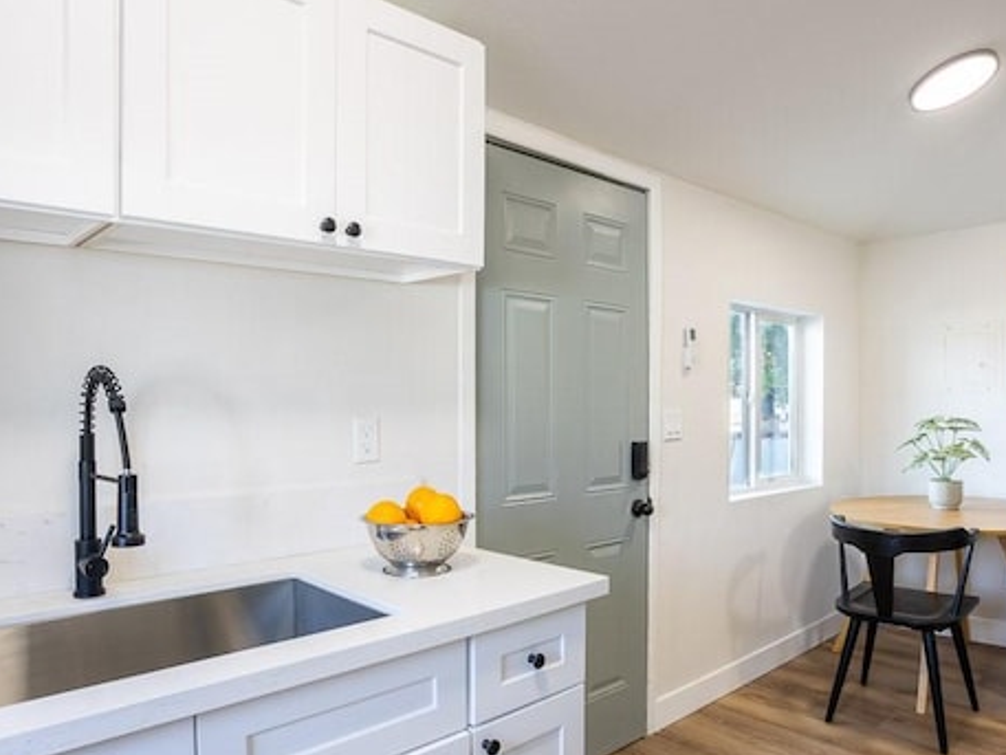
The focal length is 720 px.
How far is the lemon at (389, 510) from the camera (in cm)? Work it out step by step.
Edges: (364, 515), (408, 515)
Physical span ~ 9.6 cm
Span in the image = 408 - 364 = 44 px
Depth = focal length * physical span / span in the image = 720 * 9.6 / 44 = 157.1 cm
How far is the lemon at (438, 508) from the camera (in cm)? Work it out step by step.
Edges: (418, 511), (464, 511)
Physical span ~ 9.9 cm
Span in the image = 464 - 418 = 46 px
Depth = focal length * physical span / span in the image = 720 * 9.9 / 46 = 155.0 cm
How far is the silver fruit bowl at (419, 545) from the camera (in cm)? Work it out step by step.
Edges: (366, 528), (473, 519)
Physical span ~ 22.5 cm
Span in the image = sqrt((473 - 366)**2 + (528 - 519)**2) = 107 px
Depth = focal length * physical span / span in the image = 720 * 22.5 / 107 = 151.4 cm
